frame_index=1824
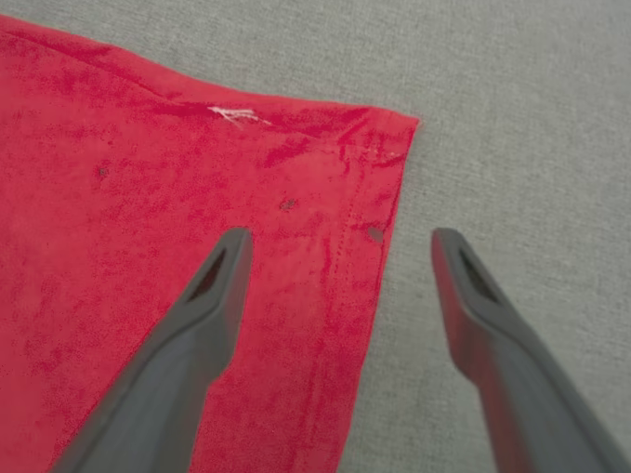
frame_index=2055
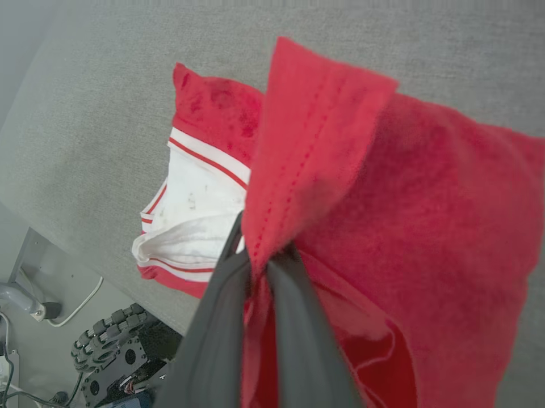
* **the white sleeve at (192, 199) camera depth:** 8.8 inches
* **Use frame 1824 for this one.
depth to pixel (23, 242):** 6.8 inches
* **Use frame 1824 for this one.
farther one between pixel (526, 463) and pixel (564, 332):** pixel (564, 332)
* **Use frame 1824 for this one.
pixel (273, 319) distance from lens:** 6.9 inches
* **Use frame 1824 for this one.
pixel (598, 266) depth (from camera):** 8.0 inches
